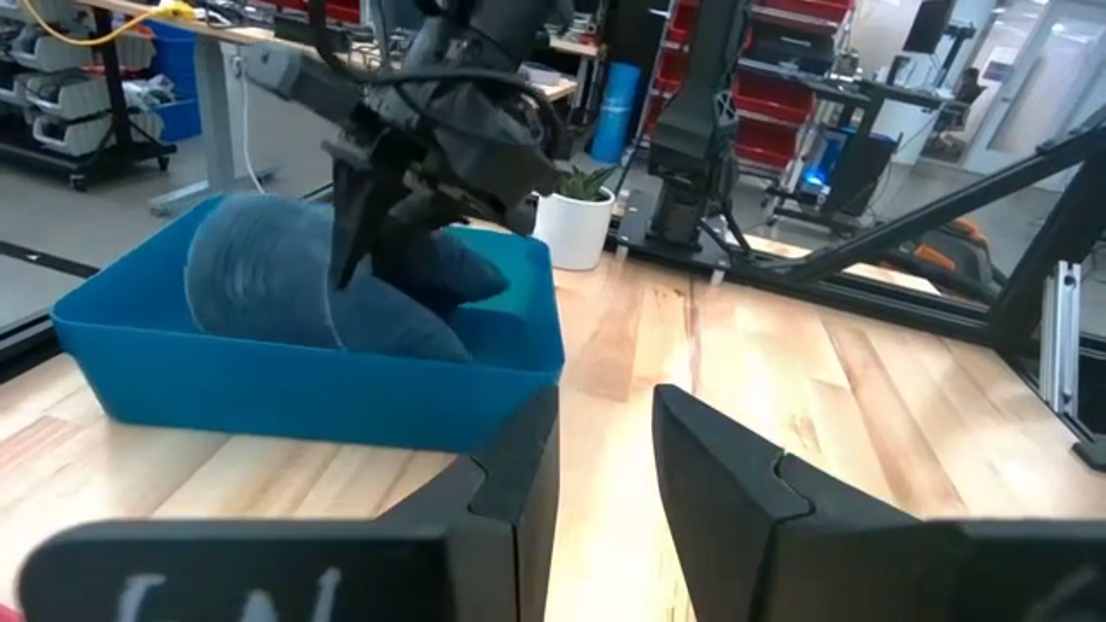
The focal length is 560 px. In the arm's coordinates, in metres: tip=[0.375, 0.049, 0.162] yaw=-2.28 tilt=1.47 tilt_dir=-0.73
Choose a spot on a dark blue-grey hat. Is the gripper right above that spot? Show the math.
Dark blue-grey hat: at (296, 284)
Spot straight below the gripper: below the image
Gap right in the image ≈ -0.138 m
Gap up in the image ≈ 0.187 m
Image right, in the arm's axes = (cos(yaw), sin(yaw)) = (cos(-2.28), sin(-2.28)) = (-0.651, -0.759)
Image up, in the arm's axes = (-sin(yaw), cos(yaw)) = (0.759, -0.651)
Move = gap right × image right + gap up × image up = -0.138 × (-0.651, -0.759) + 0.187 × (0.759, -0.651) = (0.232, -0.017) m
New position = tip + move = (0.375, 0.049) + (0.232, -0.017) = (0.607, 0.032) m
Distance to move = √(0.232² + (-0.017)²) = 0.233 m
Lined up (within 0.02 m)? 0.233 ≥ 0.02, so no
